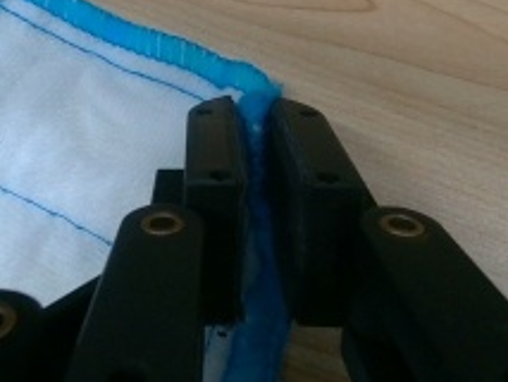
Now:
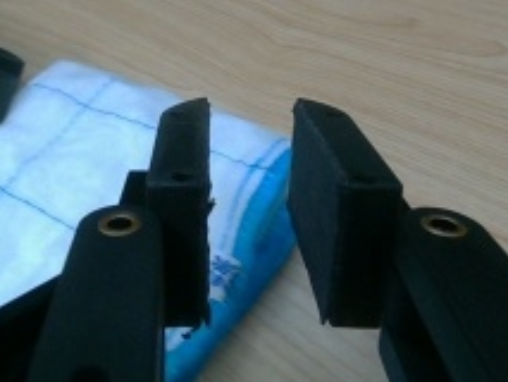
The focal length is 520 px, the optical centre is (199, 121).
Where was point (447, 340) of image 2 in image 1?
on the gripper
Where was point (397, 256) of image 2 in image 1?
on the gripper
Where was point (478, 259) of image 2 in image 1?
on the gripper
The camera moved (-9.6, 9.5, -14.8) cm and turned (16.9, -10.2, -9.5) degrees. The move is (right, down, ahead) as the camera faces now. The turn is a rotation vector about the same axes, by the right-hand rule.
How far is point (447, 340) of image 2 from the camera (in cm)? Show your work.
In image 1: it moves with the camera, so can't triangulate
Depth ~ 5.3 cm
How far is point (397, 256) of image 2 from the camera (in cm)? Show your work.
In image 1: it moves with the camera, so can't triangulate
Depth ~ 7.0 cm
